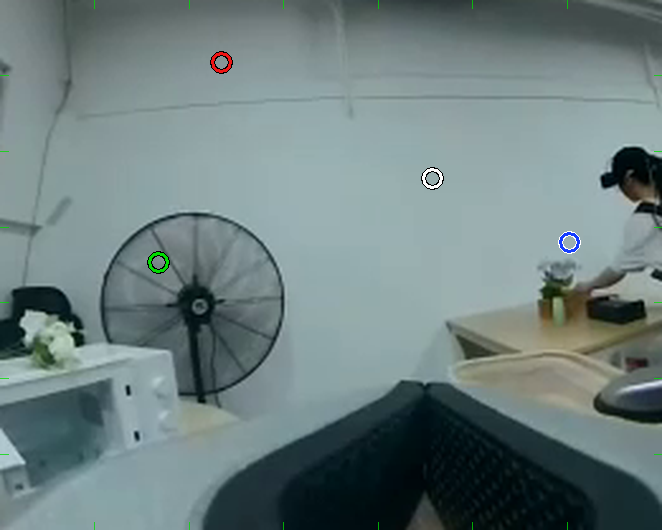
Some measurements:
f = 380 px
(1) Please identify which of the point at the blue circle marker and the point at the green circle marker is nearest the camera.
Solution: point at the green circle marker
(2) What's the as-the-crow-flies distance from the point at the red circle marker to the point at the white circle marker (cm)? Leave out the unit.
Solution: 148
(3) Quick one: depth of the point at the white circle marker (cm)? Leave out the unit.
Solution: 223
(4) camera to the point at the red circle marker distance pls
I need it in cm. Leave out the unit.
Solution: 215
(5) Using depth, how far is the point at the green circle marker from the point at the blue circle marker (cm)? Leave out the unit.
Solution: 243
